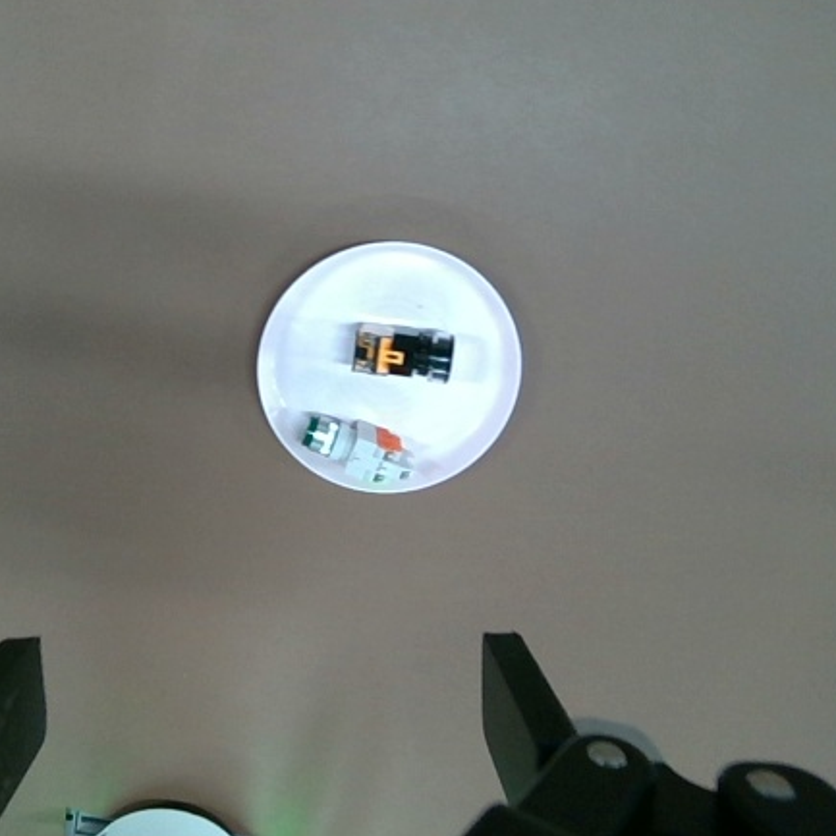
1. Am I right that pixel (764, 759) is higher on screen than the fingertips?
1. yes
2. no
2
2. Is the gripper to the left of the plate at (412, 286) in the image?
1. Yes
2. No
1
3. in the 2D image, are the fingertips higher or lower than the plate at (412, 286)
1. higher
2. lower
2
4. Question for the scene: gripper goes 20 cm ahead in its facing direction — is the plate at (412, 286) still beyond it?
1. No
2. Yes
2
